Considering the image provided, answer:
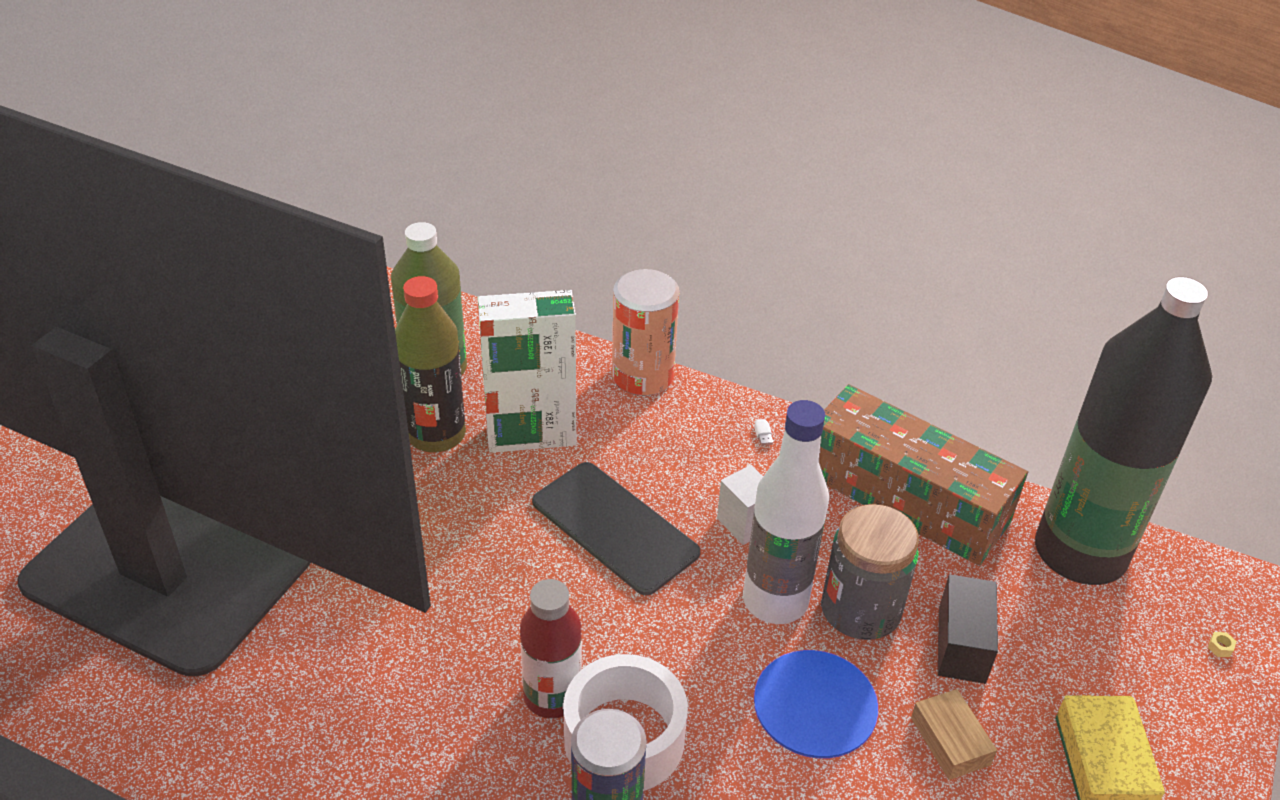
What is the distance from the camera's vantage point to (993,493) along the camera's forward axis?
117.7 cm

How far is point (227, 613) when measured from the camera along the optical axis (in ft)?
3.714

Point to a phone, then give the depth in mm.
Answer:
[616,528], 1218 mm

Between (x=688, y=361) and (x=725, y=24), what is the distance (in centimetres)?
128.0

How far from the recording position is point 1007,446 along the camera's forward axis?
2.204 meters

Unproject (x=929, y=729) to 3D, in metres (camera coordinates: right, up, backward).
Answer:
(0.235, -0.268, -1.058)

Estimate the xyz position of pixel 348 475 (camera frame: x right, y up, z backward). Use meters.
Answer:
(-0.210, -0.054, -0.936)

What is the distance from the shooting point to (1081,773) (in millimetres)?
1028

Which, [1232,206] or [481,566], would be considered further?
[1232,206]

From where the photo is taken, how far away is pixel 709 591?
3.865 ft

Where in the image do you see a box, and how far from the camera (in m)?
(919,473), 1.192 m

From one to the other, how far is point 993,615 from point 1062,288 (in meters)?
1.560

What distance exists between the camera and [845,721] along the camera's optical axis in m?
1.078

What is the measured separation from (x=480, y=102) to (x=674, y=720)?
85.89 inches

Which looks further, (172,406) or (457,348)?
(457,348)

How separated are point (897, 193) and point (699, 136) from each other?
458mm

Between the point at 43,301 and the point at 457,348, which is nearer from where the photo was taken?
the point at 43,301

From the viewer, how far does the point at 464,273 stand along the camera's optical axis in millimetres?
2502

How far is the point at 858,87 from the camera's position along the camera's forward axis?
3.058 metres
